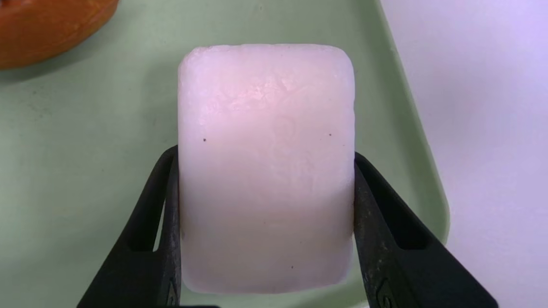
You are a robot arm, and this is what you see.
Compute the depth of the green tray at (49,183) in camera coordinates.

About 14.6 centimeters from the camera.

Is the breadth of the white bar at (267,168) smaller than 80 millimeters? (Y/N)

Y.

